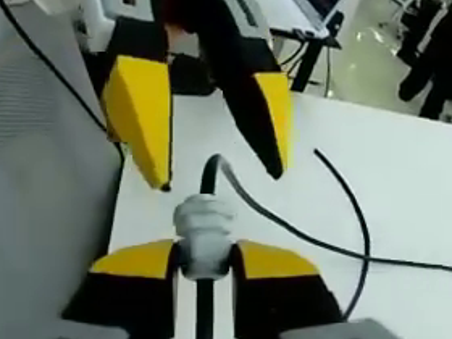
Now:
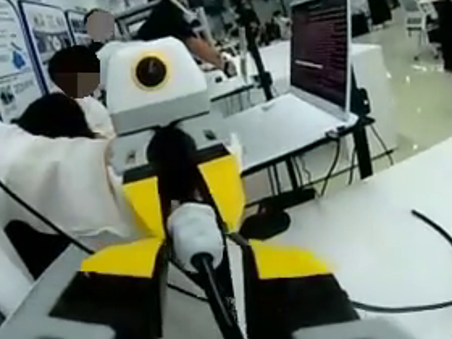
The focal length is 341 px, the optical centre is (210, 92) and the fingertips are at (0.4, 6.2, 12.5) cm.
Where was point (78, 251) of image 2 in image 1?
[3, 19]
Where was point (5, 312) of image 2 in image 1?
out of view
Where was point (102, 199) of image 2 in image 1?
out of view
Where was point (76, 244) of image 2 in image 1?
[2, 9]
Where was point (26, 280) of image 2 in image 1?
out of view
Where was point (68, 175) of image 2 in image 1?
out of view
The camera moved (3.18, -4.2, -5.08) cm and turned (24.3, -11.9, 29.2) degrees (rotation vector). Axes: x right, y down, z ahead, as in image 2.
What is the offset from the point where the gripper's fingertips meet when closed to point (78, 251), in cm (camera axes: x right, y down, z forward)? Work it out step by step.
In image 1: (3, 19)
Lens distortion: too large to triangulate
Depth ≈ 30.4 cm
Right of the camera ≈ -13.6 cm
Down from the camera ≈ 16.3 cm
Offset = (right, down, depth) − fingertips = (-13.6, 16.3, 30.4) − (0.4, 6.2, 12.5) = (-14.0, 10.1, 17.9) cm
Would closing now pinch that exact spot? no
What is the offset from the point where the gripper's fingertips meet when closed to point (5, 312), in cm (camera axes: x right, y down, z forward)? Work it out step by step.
In image 1: out of view, so can't triangulate
Depth ≈ 20.5 cm
Right of the camera ≈ -17.4 cm
Down from the camera ≈ 18.8 cm
Offset = (right, down, depth) − fingertips = (-17.4, 18.8, 20.5) − (0.4, 6.2, 12.5) = (-17.8, 12.6, 8.0) cm
Would closing now pinch that exact spot? no
